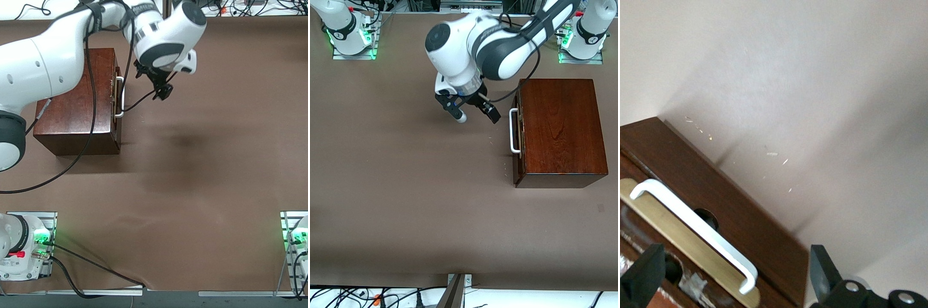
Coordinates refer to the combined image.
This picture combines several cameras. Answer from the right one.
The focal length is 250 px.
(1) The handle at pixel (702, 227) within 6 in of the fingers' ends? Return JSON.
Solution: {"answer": true}
